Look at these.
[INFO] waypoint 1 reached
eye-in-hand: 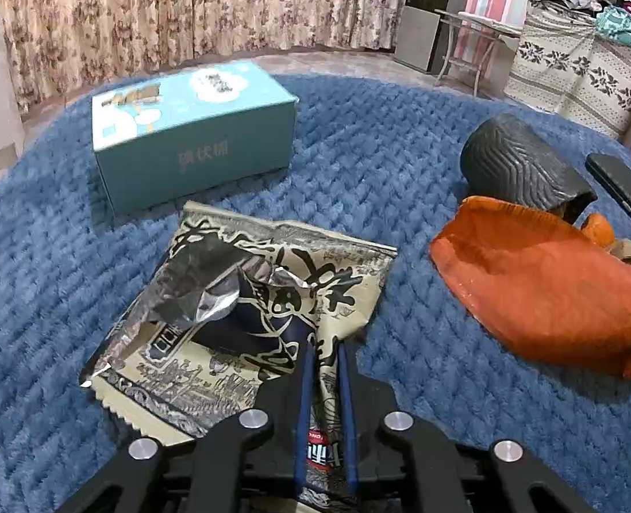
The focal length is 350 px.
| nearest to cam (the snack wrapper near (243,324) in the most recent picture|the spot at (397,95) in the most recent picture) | the snack wrapper near (243,324) in the most recent picture |
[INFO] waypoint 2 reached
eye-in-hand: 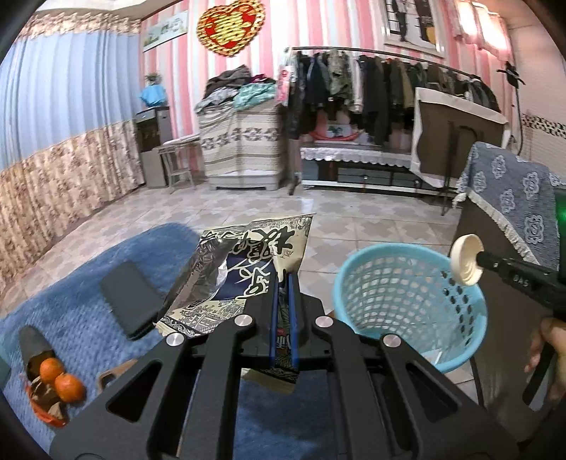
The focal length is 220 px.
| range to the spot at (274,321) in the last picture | 79 millimetres |
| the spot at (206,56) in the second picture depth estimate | 1874 millimetres |
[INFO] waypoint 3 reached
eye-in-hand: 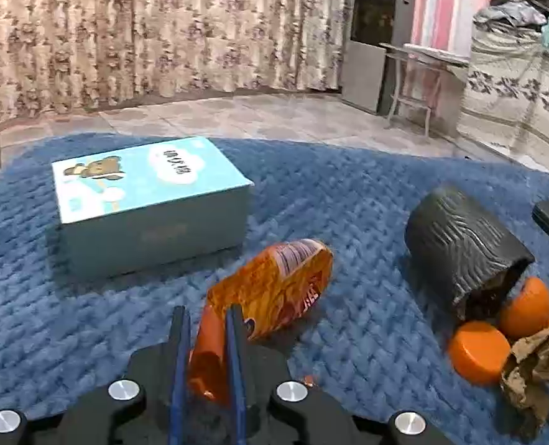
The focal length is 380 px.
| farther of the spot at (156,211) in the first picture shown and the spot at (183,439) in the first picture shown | the spot at (156,211) in the first picture shown |
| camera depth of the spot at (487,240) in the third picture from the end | 157 millimetres |
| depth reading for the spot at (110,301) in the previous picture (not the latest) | 239 millimetres |
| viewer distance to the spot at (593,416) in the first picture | 111 millimetres |
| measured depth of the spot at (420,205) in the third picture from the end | 202 millimetres |
